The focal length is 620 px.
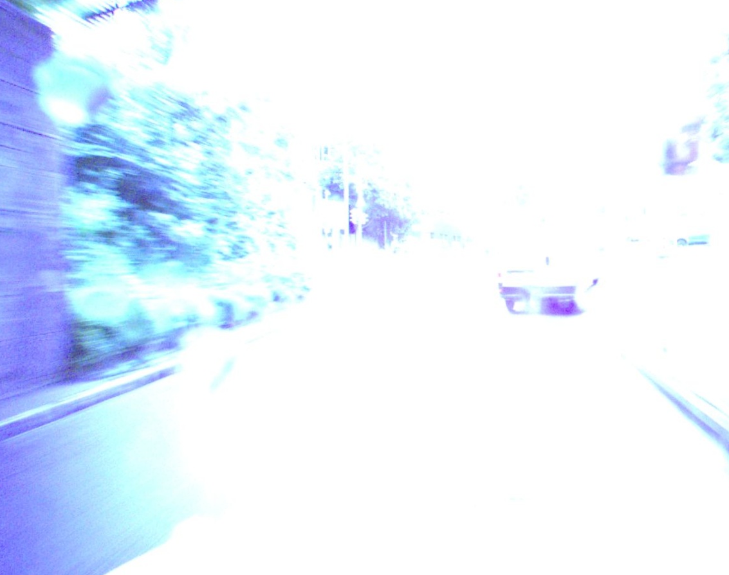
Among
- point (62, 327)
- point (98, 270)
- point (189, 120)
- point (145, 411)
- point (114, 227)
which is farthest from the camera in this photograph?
point (189, 120)

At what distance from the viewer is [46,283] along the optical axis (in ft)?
24.9

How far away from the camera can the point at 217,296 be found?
39.1 feet

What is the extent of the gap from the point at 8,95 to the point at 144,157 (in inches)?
176

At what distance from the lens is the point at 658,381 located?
646 centimetres

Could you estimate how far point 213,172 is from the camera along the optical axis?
590 inches

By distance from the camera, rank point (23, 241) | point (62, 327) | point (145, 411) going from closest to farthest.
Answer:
1. point (145, 411)
2. point (23, 241)
3. point (62, 327)

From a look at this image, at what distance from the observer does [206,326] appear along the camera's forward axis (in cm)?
1088

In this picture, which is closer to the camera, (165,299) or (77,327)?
(77,327)

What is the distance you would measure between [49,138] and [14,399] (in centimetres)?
287

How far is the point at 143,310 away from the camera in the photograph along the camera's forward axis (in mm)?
9080

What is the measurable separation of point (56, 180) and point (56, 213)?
1.29 feet

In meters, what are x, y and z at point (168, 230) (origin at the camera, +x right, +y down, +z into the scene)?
(-3.21, -1.02, 11.60)

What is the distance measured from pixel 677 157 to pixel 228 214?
37.8 ft

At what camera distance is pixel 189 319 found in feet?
34.0

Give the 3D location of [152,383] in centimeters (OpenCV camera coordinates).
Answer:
(-242, 111, 824)

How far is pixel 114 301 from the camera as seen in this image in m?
8.92

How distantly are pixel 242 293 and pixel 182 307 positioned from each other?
257cm

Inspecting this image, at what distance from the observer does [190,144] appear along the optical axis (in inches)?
593

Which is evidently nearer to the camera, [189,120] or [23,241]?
[23,241]

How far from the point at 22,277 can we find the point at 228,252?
7482mm

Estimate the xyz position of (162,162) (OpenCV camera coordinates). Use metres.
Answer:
(-3.45, -2.27, 11.98)

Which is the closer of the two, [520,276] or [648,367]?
[648,367]
